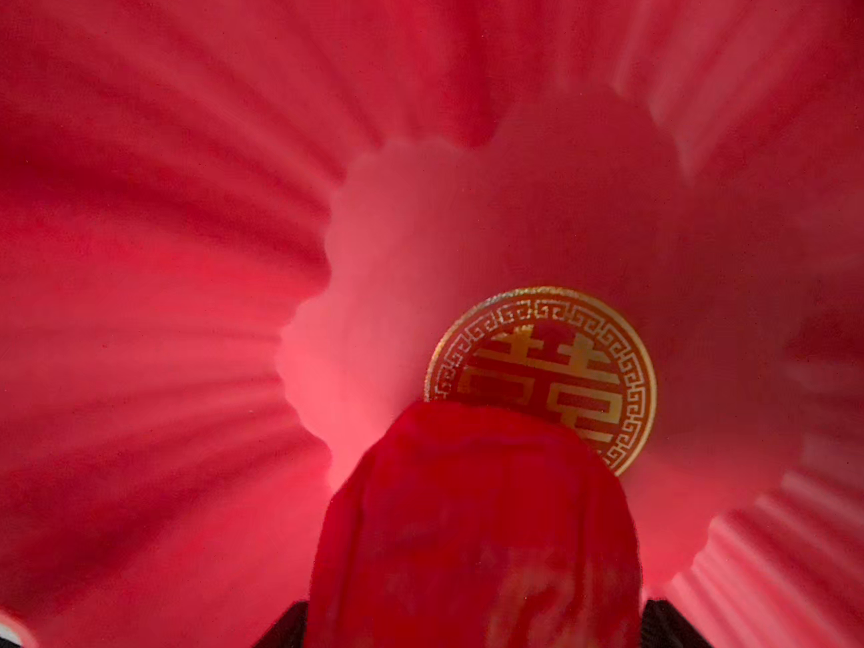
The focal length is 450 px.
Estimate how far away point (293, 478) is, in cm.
13.1
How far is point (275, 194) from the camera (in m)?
0.10
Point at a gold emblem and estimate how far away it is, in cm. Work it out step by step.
Position in the image: (541, 352)
Edges: (452, 326), (655, 405)
Size in pixels = √((655 − 452)² + (405 − 326)²) = 218 px
Physical size ≈ 5.6 cm
Distance = focal length × physical size / size in pixels = 450 × 5.6 / 218 = 11.6 cm
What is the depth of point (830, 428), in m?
0.11
